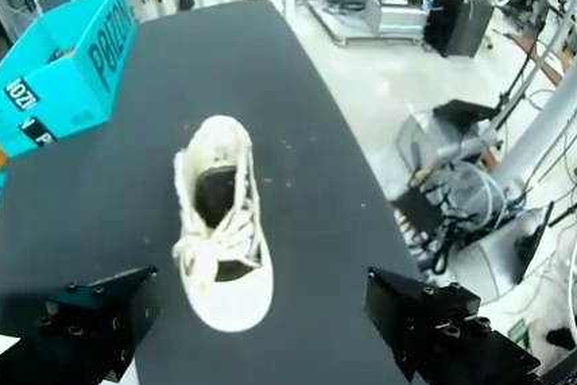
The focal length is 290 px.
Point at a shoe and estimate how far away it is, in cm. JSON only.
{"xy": [221, 257], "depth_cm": 25.9}
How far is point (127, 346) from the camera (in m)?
0.07
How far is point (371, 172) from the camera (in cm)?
38.3
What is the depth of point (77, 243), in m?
0.34
